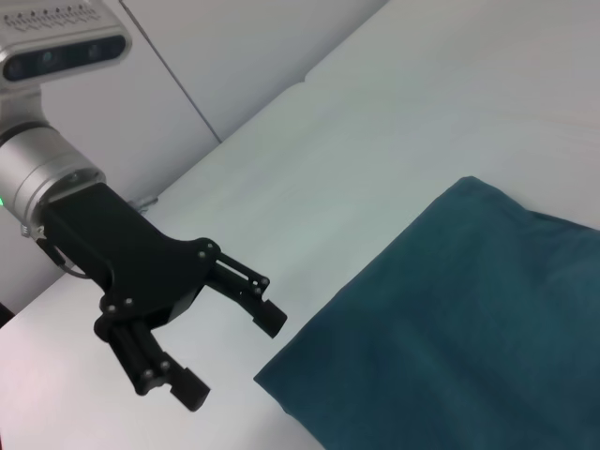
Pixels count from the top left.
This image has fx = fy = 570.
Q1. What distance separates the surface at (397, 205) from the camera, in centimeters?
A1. Approx. 54.6 cm.

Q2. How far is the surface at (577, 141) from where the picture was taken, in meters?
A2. Approx. 0.486 m.

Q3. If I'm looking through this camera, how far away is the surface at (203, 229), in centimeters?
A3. Approx. 71.4 cm.

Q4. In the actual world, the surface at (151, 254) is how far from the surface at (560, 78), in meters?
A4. Approx. 0.445 m.

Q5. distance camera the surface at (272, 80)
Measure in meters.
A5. Approx. 0.914 m.

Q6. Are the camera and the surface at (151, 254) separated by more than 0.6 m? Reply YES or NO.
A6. NO.

